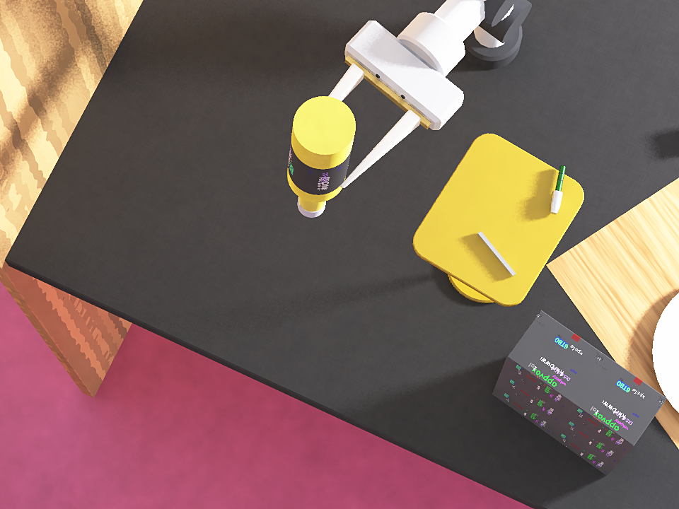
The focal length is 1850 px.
Tell me the distance from the viewpoint to the box @ (576, 393). I need it in meters. Digits only.
1.9
Distance of the plug @ (557, 192) from the lens (meters)? Digits only.
2.0
I need to know which is nearer the camera, pixel (213, 303) or the bottle @ (320, 152).
bottle @ (320, 152)
From where the camera is, is pixel (186, 346) the more distant one compared to pixel (333, 143)?
yes
